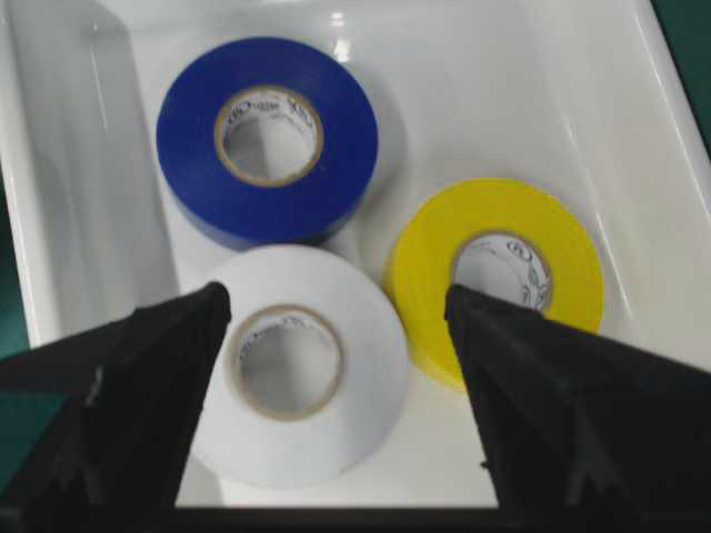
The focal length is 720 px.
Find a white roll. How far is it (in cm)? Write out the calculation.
Position in the image: (367, 378)
Opposite edges: (292, 488), (316, 249)
Span in pixels = sqrt((316 - 292)**2 + (488 - 249)**2) = 240 px
Physical span ~ 7.4 cm
Depth = focal length * physical span / span in pixels = 720 * 7.4 / 240 = 22.2 cm
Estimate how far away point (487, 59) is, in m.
0.28
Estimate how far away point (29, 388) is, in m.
0.09
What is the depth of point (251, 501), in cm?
23.1
